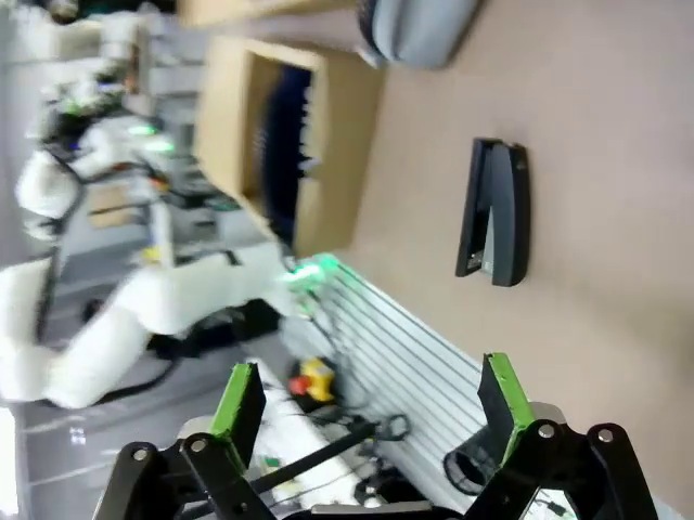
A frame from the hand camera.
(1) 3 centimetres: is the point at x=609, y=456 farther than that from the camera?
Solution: Yes
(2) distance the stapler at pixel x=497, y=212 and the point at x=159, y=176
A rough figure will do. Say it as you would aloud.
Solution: Two hundred ten centimetres
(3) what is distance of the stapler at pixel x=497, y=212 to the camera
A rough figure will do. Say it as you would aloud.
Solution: Twenty-nine centimetres
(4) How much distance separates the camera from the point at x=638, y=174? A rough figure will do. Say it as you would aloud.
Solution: Twenty-one centimetres
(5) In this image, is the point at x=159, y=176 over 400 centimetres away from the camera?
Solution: No
